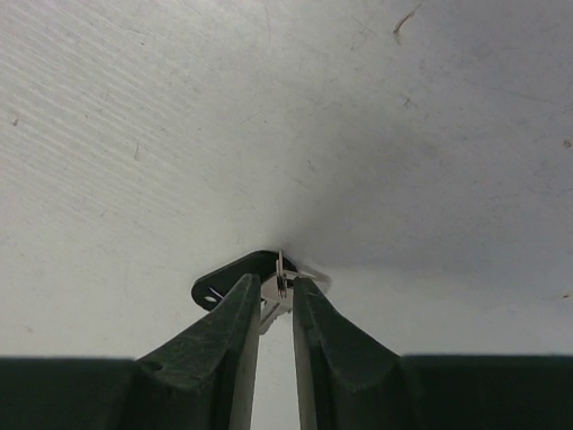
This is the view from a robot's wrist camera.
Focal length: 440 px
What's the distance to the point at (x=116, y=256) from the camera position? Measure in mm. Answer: The depth is 173 mm.
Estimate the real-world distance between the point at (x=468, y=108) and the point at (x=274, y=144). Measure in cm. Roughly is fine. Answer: It comes to 5 cm.
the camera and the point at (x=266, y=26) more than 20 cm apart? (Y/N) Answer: N
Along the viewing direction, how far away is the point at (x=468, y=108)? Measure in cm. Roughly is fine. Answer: I'd estimate 11 cm.
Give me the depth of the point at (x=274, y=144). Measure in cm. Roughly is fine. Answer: It's roughly 13 cm from the lens.
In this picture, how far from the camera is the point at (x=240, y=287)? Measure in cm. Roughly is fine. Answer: It's about 13 cm away.
